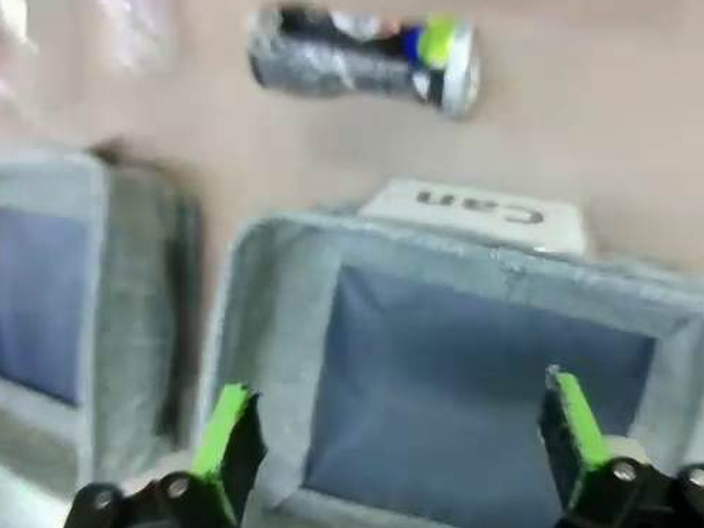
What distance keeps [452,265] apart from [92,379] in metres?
0.220

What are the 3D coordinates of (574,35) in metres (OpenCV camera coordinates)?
(0.136, -0.143, 0.281)

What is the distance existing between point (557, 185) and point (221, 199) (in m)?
0.222

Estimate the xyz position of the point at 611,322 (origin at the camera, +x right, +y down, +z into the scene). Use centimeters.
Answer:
(15.4, 3.5, 28.1)

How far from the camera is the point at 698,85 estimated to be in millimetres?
261

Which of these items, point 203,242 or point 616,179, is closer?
point 616,179

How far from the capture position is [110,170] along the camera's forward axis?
27.8 centimetres

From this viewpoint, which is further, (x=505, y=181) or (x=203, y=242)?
(x=203, y=242)

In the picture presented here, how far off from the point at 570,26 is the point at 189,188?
0.916 ft

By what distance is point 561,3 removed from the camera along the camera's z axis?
0.281 metres

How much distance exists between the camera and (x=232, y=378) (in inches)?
11.50

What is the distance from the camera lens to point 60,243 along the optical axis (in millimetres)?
394

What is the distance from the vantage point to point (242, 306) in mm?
285

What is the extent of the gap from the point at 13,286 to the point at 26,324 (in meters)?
0.037

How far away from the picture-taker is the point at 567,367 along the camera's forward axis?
29.2 cm

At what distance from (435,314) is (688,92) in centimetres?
21.5

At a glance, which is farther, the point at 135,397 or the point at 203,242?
the point at 203,242

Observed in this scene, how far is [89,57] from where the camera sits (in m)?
0.385

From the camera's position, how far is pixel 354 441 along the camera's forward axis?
1.090ft

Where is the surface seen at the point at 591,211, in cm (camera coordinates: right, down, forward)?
(14.3, -3.2, 28.7)

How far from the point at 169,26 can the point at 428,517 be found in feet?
1.339
